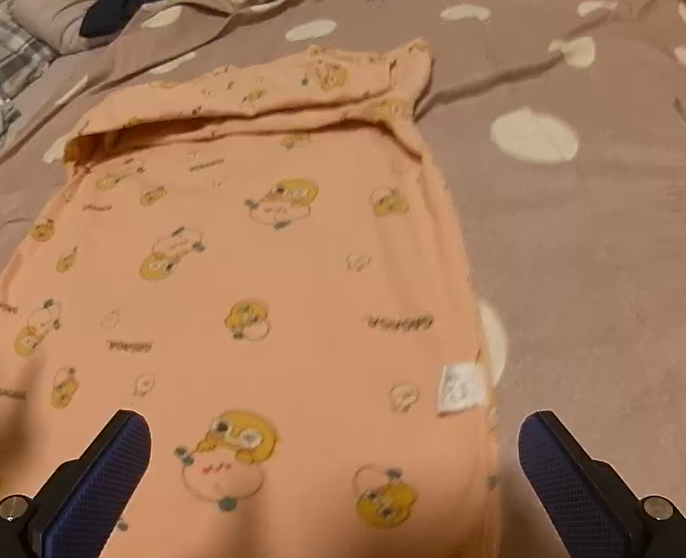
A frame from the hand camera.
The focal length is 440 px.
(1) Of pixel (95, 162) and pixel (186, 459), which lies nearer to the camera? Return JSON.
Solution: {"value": "pixel (186, 459)"}
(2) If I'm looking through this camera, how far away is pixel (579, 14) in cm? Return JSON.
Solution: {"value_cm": 43.9}
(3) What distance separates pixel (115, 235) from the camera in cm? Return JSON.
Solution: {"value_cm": 29.3}
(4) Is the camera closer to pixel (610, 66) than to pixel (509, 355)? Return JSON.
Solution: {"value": false}
